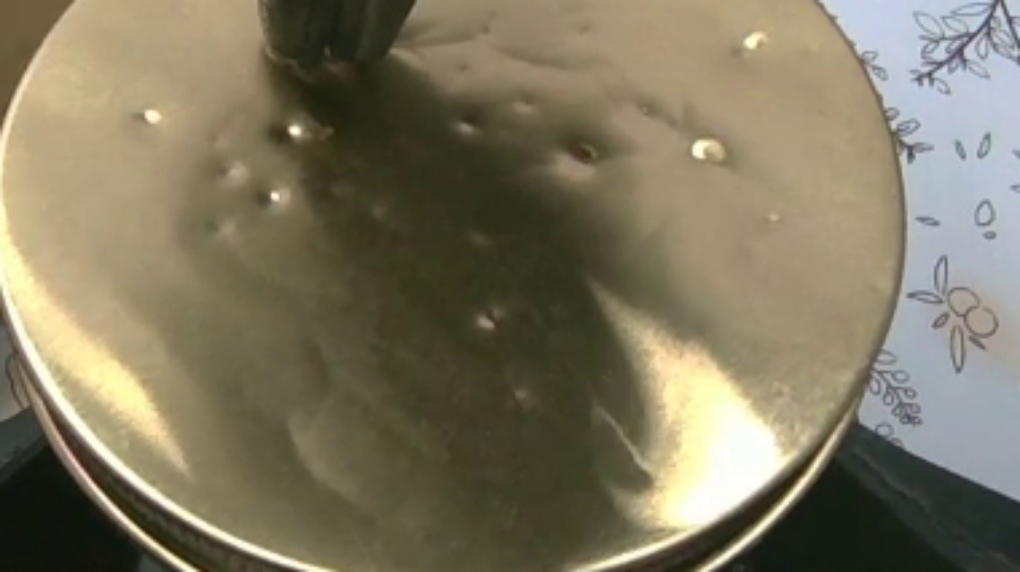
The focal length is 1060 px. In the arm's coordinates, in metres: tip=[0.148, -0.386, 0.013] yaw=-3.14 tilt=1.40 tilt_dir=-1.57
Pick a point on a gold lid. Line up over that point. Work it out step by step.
Gold lid: at (487, 320)
Going straight down, the gripper lands at: (441, 389)
Error right in the image ≈ 0.004 m
Error up in the image ≈ -0.021 m, after correcting for the viewing angle (in raw pixels, the point is above the landing spot)
Image right, in the arm's axes = (cos(yaw), sin(yaw)) = (cos(-3.14), sin(-3.14)) = (-1.000, -0.002)
Image up, in the arm's axes = (-sin(yaw), cos(yaw)) = (0.002, -1.000)
Move = error right × image right + error up × image up = 0.004 × (-1.000, -0.002) + (-0.021) × (0.002, -1.000) = (-0.004, 0.021) m
New position = tip + move = (0.148, -0.386) + (-0.004, 0.021) = (0.144, -0.365) m
Distance to move = √((-0.004)² + 0.021²) = 0.021 m
Lined up before moving (within 0.02 m)? 0.021 ≥ 0.02, so no
